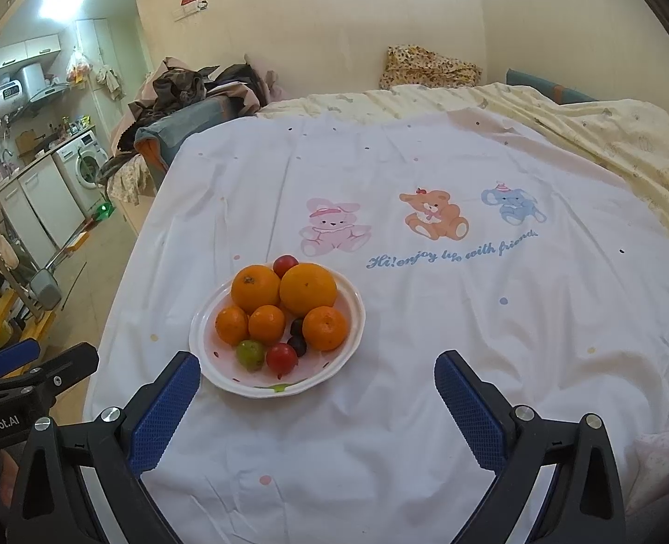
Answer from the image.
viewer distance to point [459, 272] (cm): 34.3
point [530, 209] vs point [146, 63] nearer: point [530, 209]
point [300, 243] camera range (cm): 42.7
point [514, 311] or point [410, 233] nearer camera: point [514, 311]
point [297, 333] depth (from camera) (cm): 30.4
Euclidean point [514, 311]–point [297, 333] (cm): 25.0
